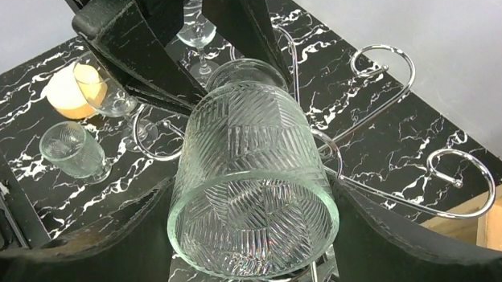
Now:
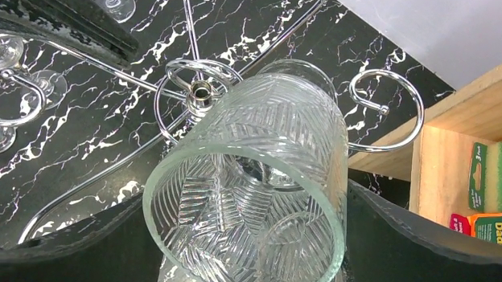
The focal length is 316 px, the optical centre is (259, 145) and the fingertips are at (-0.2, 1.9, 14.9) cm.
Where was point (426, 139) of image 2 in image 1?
[492, 218]
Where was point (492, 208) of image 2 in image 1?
out of view
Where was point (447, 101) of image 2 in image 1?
out of view
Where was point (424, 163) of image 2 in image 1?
[490, 241]
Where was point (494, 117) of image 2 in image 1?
out of view
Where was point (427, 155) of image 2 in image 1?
[493, 233]
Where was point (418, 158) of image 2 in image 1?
[484, 235]
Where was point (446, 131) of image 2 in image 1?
out of view
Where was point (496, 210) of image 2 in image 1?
out of view
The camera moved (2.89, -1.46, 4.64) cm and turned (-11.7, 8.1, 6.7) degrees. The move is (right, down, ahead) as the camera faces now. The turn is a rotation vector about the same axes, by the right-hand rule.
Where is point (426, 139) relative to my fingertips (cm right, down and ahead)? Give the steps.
Same point in image 1: (492, 218)
Lens distortion: small, but the parallax is too slight for a reliable depth
Depth by eye ≈ 31.5 cm
Right of the camera ≈ 16.8 cm
Down from the camera ≈ -0.6 cm
Offset = (right, down, depth) − fingertips = (16.8, -0.6, 31.5) − (-0.2, 1.9, 14.9) = (17.0, -2.5, 16.6) cm
Between the fingers? no
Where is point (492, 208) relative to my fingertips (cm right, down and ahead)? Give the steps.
Same point in image 1: out of view, so can't triangulate
Depth by eye ≈ 29.0 cm
Right of the camera ≈ 21.7 cm
Down from the camera ≈ 5.9 cm
Offset = (right, down, depth) − fingertips = (21.7, 5.9, 29.0) − (-0.2, 1.9, 14.9) = (21.9, 4.0, 14.1) cm
Between the fingers? no
